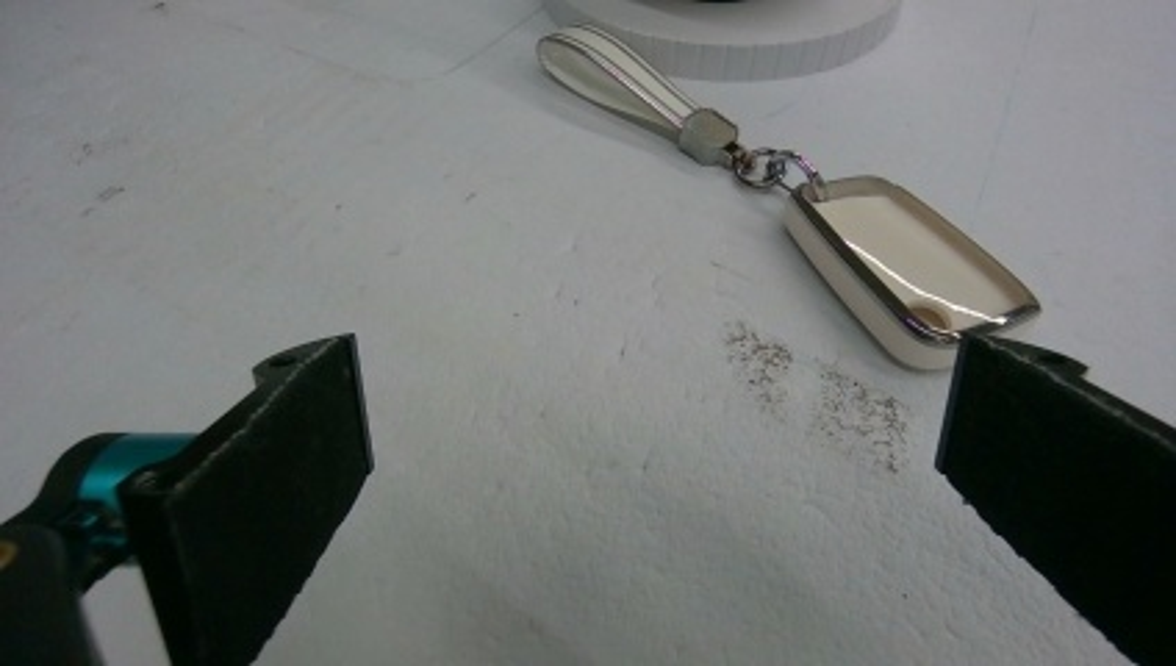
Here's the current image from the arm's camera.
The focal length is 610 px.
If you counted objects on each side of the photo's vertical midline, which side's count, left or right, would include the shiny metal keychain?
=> Right.
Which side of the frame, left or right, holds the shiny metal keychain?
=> Right.
